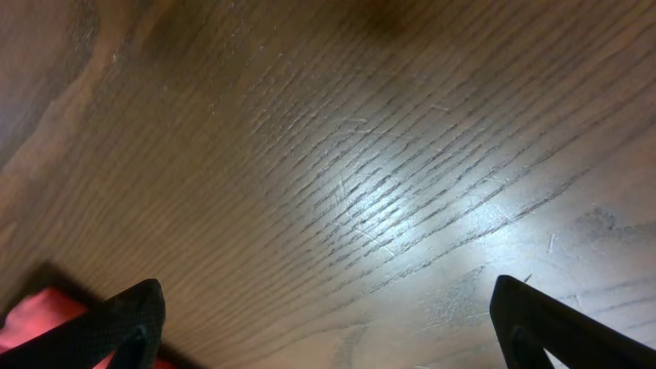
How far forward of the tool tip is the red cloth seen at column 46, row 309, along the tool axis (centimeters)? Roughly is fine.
Approx. 8cm
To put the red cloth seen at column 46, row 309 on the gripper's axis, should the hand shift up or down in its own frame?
Down
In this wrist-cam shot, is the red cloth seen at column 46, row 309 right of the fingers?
No
